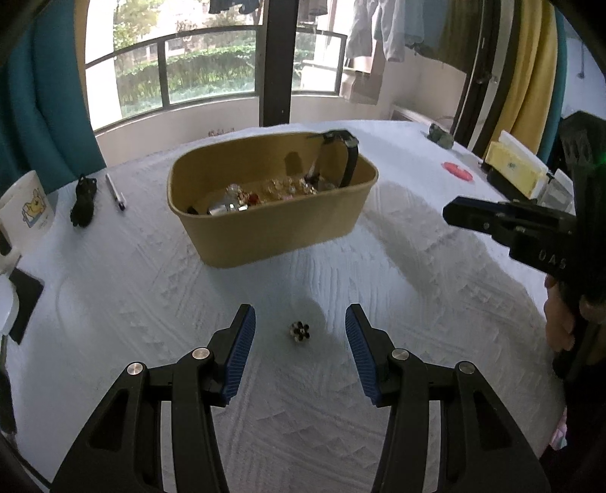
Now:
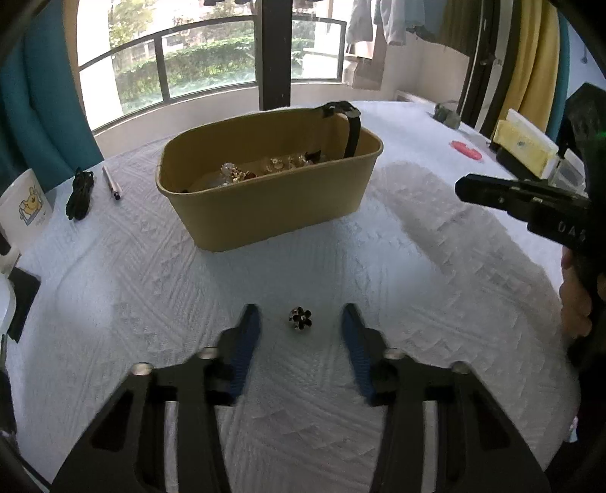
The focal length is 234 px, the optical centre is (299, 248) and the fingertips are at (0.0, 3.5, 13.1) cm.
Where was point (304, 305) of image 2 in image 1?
[303, 320]
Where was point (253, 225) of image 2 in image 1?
[257, 246]
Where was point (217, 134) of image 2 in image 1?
[222, 153]
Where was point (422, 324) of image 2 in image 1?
[407, 337]
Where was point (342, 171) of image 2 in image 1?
[339, 199]
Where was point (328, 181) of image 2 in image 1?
[326, 207]
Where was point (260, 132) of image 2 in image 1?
[263, 154]
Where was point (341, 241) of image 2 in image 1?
[336, 261]
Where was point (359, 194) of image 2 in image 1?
[354, 218]
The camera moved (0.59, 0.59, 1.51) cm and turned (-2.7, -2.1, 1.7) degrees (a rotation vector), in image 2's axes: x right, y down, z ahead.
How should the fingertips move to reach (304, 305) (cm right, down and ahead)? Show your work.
Same point in image 1: (303, 320)
Lens distortion: small
With the camera's turn undone = (303, 320) rotated by (2.7, 2.1, -1.7) degrees = (313, 308)
Shift in x = 313 - 304 = 9 px, too small to triangulate
Depth ~ 13.1 cm
Right of the camera = (x - centre x) * depth / focal length = (304 - 299) * 13.1 / 234 = 0.3 cm
Down from the camera = (y - centre y) * depth / focal length = (305 - 248) * 13.1 / 234 = 3.2 cm
Offset = (right, down, depth) - fingertips = (0.3, 3.2, 13.1) - (0.0, 3.5, 13.1) = (0.3, -0.3, 0.0) cm
Would the fingertips close on that exact spot? yes
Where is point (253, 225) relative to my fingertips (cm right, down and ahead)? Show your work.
Same point in image 1: (257, 246)
Lens distortion: small
With the camera's turn undone = (257, 246) rotated by (2.7, 2.1, -1.7) degrees = (266, 236)
Shift in x = 266 - 253 = 13 px
Pixels from centre = 266 - 299 = -33 px
Depth = (focal length * move right - pixels from centre * move ahead) / shift = (234 * 0.59 - (-33) * 1.51) / 13 = (138.06 - (-49.83)) / 13 = 187.89 / 13 = 14.5 cm
Right of the camera = (x - centre x) * depth / focal length = (253 - 299) * 14.5 / 234 = -2.9 cm
Down from the camera = (y - centre y) * depth / focal length = (225 - 248) * 14.5 / 234 = -1.4 cm
Offset = (right, down, depth) - fingertips = (-2.9, -1.4, 14.5) - (0.0, 3.5, 13.1) = (-2.9, -4.9, 1.4) cm
Would the fingertips close on that exact spot? no
